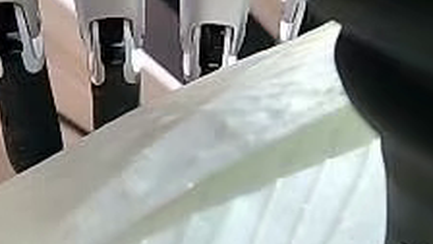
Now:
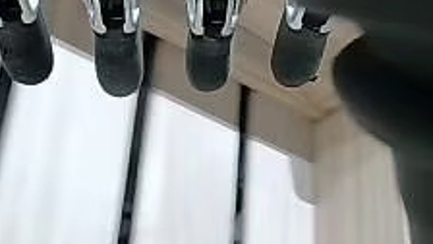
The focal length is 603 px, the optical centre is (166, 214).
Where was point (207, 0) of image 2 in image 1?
on the gripper
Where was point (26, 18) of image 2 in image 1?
on the gripper
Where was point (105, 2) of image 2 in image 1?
on the gripper
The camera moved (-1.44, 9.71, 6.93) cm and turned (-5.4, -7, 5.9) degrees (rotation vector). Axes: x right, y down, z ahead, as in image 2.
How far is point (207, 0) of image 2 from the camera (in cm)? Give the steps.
Match in image 1: it moves with the camera, so can't triangulate
Depth ~ 16.9 cm
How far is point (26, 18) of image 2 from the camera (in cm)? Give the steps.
Match in image 1: it moves with the camera, so can't triangulate
Depth ~ 15.4 cm
